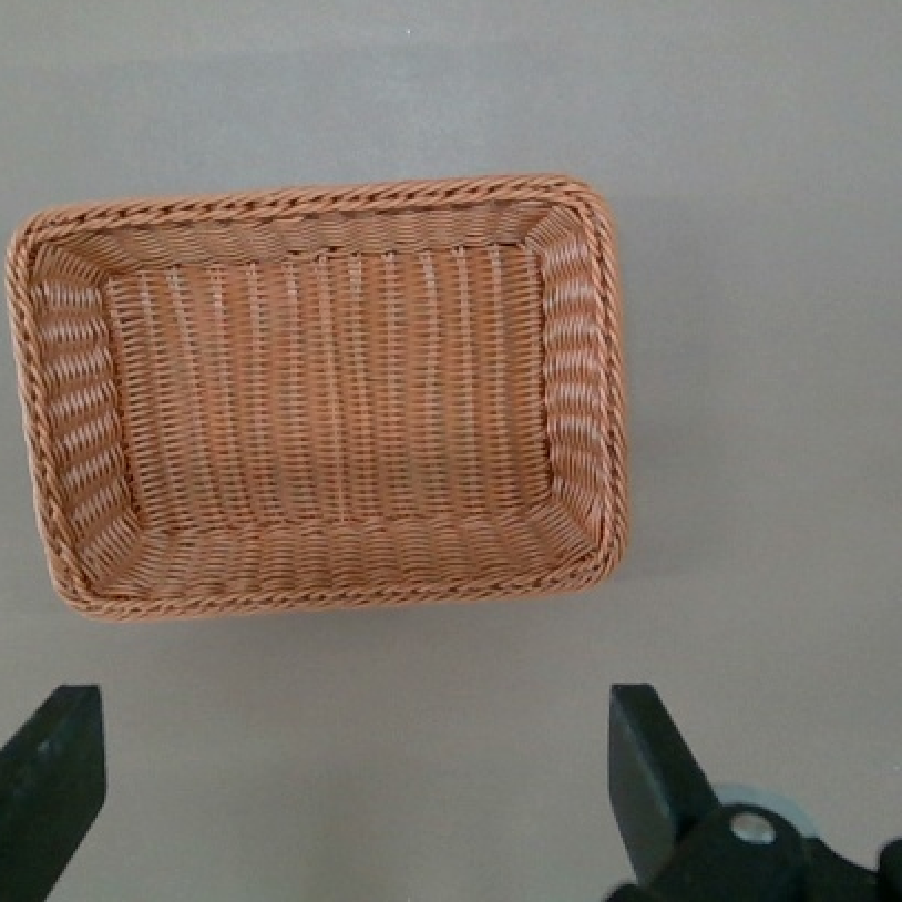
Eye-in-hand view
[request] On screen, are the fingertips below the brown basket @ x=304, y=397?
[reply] Yes.
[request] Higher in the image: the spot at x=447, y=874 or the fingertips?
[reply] In the image, the fingertips appear higher than the spot at x=447, y=874.
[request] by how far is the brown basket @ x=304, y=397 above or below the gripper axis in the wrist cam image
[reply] Move 1.7 centimeters up.
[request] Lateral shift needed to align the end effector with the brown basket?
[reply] 5.9 centimeters to the left, approximately.
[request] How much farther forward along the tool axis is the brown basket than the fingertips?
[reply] 38.6 centimeters in the pointing direction.
